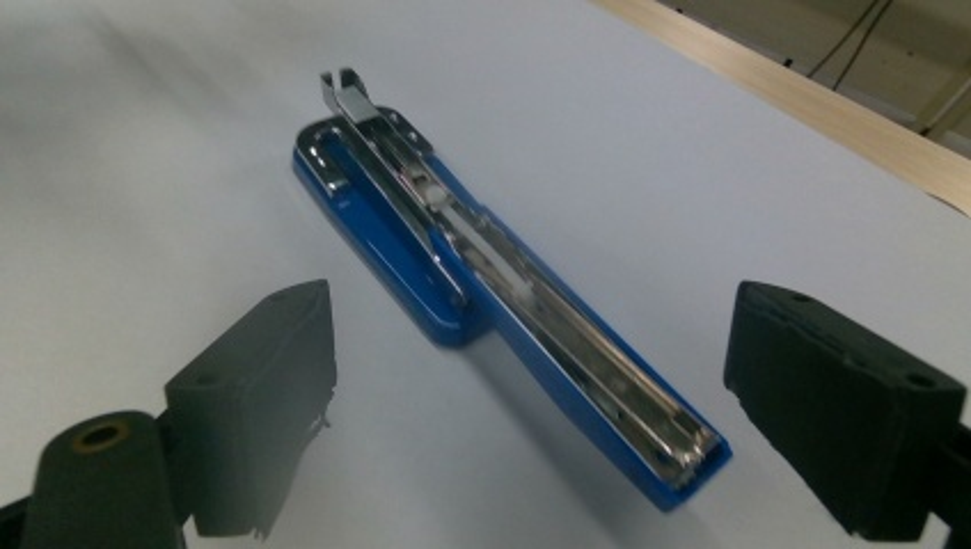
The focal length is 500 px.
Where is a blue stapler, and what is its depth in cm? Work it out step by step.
Location: (470, 280)
Edge pixels: (446, 344), (535, 256)
Size in the image = √((535 − 446)² + (344 − 256)²) = 125 px
True size ≈ 4.5 cm
Distance from the camera = focal length × true size / size in the image = 500 × 4.5 / 125 = 18.0 cm
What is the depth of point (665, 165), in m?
0.257
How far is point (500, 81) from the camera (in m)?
0.297
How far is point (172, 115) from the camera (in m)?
0.256
